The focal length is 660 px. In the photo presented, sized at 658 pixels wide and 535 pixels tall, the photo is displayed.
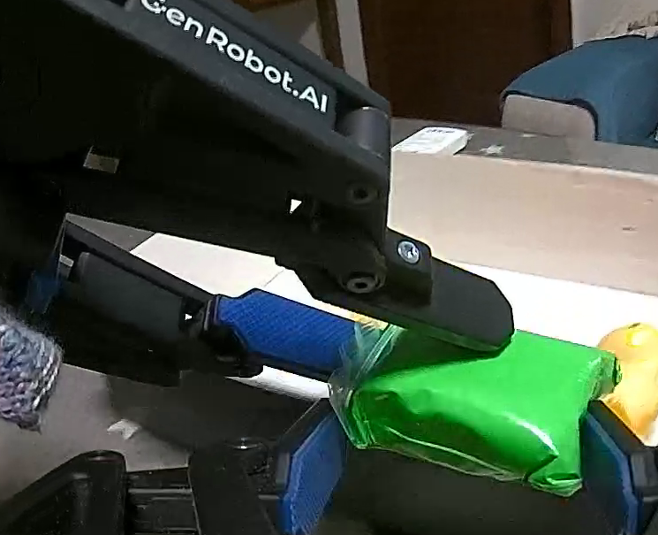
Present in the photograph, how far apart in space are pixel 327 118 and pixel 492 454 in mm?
72

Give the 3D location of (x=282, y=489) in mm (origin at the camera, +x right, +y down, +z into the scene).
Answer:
(-8, 32, 93)

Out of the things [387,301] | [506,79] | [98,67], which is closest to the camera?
[98,67]

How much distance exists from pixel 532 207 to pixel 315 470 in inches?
10.38

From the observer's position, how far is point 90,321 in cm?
15.2

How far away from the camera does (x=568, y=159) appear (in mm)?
513

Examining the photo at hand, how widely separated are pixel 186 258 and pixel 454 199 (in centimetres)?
15.0

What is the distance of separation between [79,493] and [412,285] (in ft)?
0.255

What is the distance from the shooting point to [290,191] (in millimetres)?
112

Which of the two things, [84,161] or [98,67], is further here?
[84,161]

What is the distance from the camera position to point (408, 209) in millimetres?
380

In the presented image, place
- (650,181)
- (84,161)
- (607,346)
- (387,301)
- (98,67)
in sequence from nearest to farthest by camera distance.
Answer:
(98,67)
(84,161)
(387,301)
(607,346)
(650,181)

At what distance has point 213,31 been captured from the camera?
0.301ft

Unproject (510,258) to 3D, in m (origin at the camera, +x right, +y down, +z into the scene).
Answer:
(0.101, -0.005, 0.357)

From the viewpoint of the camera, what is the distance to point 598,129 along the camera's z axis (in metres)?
1.151

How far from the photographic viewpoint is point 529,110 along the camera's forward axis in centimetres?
121.1

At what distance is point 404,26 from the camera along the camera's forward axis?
2.450 m

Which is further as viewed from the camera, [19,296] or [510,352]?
[510,352]

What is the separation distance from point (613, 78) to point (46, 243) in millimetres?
1308

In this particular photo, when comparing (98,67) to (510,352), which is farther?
(510,352)

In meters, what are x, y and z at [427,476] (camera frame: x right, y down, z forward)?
(0.029, 0.065, 0.196)

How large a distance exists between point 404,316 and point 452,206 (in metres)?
0.240

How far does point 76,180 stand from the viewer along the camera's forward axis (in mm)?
112
